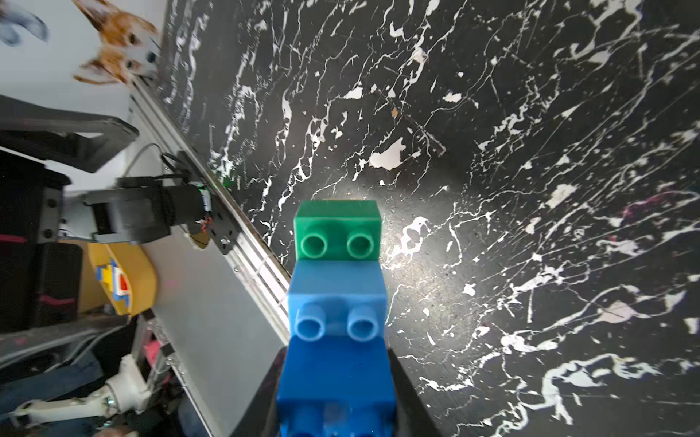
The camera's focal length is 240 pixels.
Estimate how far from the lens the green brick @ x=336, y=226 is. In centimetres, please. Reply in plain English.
The green brick @ x=336, y=226 sits 8.9 centimetres from the camera.
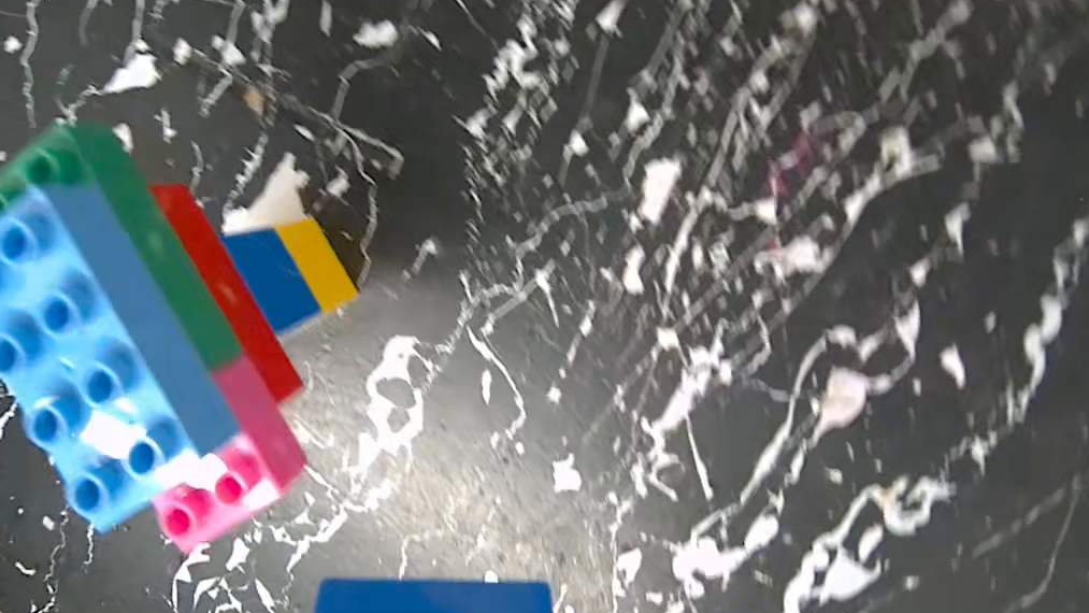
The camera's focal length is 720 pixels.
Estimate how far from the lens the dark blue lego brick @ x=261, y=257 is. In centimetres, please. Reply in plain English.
The dark blue lego brick @ x=261, y=257 sits 23.4 centimetres from the camera.
